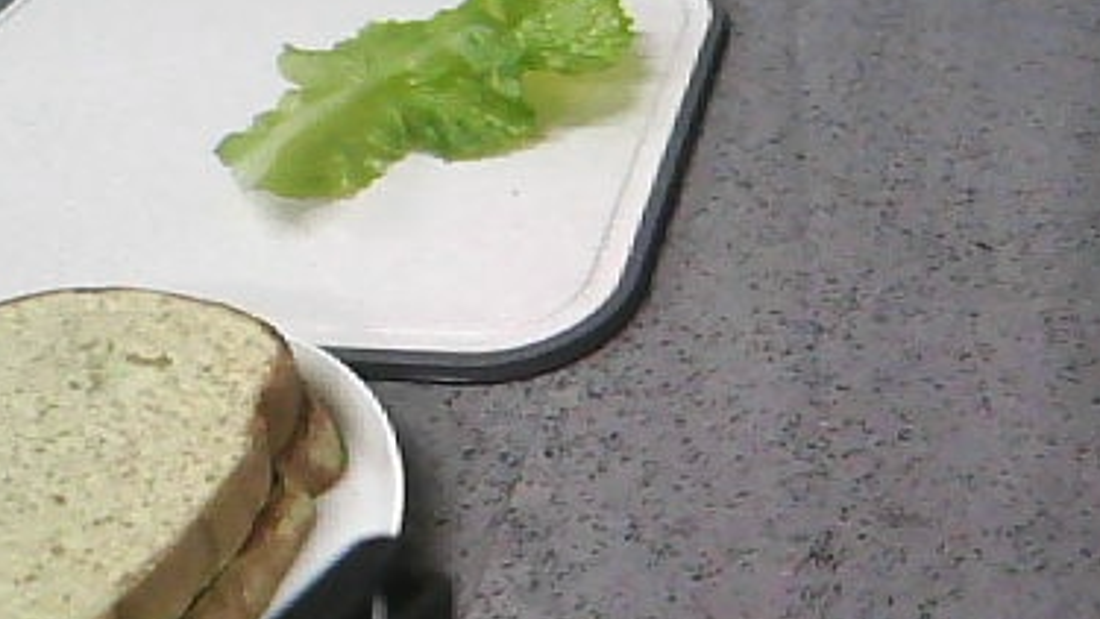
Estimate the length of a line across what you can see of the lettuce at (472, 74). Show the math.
True span ≈ 15.1 cm
Edges: (217, 158), (630, 22)
Span in the image = √((630 − 217)² + (158 − 22)²) = 435 px
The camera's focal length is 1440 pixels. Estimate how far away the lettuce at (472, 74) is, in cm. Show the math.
Depth = focal length × true span ÷ span in the image = 1440 × 15.1 ÷ 435 = 50.0 cm
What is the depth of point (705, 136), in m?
0.518
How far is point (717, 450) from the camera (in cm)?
39.3
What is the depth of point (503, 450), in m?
0.398
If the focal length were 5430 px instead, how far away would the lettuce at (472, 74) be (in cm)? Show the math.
Depth = focal length × true span ÷ span in the image = 5430 × 15.1 ÷ 435 = 188.5 cm
